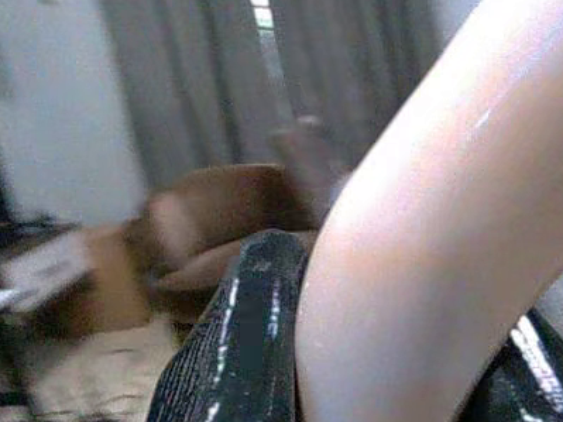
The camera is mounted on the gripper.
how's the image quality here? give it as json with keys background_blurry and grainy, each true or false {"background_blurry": true, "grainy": true}
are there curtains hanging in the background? yes, there are grey curtains hanging at the back.
Range to the point at <373, 213>? Report lengths in inches. Digits only. 2.3
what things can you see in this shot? there's a smooth pale rounded object up close, shiny black ribbed gripper parts, a brown padded seat, a cardboard box, and curtains behind.
